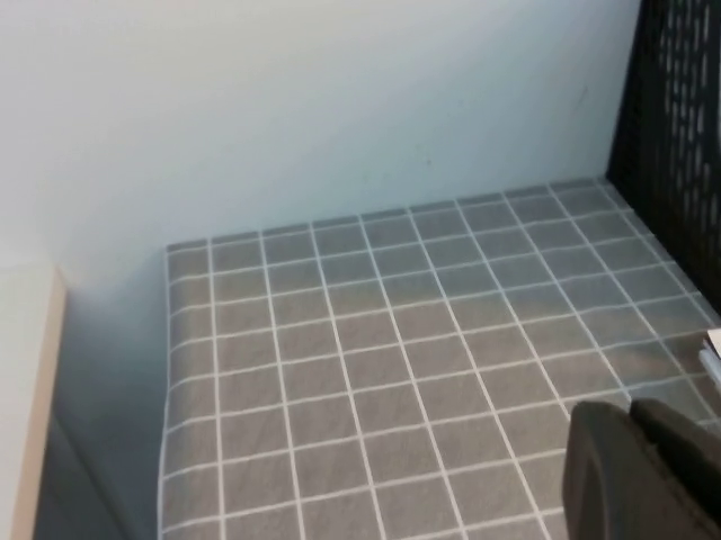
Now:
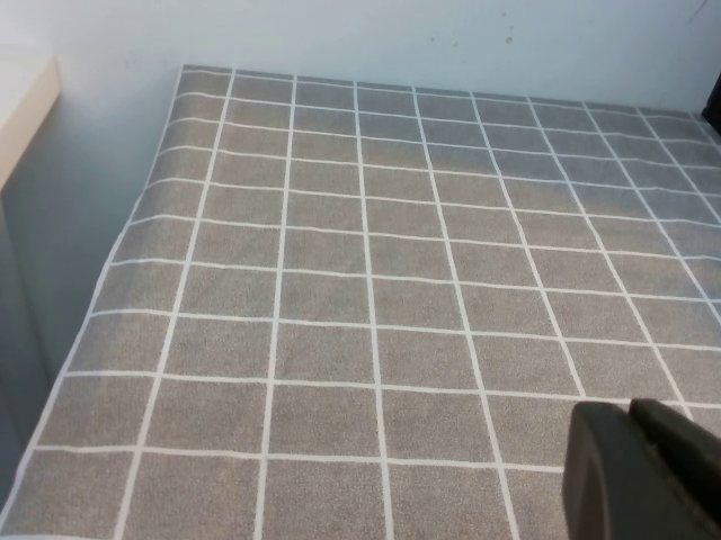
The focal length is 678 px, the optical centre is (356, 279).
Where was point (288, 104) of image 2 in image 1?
[261, 266]
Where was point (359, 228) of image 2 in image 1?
[344, 388]
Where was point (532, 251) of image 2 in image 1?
[482, 374]
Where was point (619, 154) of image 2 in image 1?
[538, 246]
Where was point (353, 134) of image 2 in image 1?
[320, 285]
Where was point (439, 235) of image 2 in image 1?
[407, 377]
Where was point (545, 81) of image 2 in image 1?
[468, 184]
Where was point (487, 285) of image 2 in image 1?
[452, 419]
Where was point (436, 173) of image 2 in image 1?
[394, 310]
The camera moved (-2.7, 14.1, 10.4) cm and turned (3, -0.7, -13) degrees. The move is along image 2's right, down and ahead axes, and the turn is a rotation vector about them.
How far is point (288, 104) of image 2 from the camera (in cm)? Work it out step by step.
Same point in image 1: (261, 266)
Lens distortion: small
With the camera's turn undone = (261, 266) rotated by (-3, 0.7, 13) degrees = (271, 281)
Parallax in y = 281 - 104 = 177 px
Pixels from centre = 281 - 279 = 2 px
Depth = (focal length * move down - pixels from centre * move ahead) / parallax = (678 * 14.1 - 2 * 10.4) / 177 = (9559.8 - 20.8) / 177 = 9539 / 177 = 53.9 cm
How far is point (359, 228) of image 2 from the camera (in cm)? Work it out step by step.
Same point in image 1: (344, 388)
Lens distortion: small
With the camera's turn undone = (344, 388) rotated by (-3, 0.7, 13) degrees = (324, 420)
Parallax in y = 420 - 228 = 192 px
Pixels from centre = 420 - 279 = 141 px
Depth = (focal length * move down - pixels from centre * move ahead) / parallax = (678 * 14.1 - 141 * 10.4) / 192 = (9559.8 - 1466.4) / 192 = 8093.4 / 192 = 42.2 cm
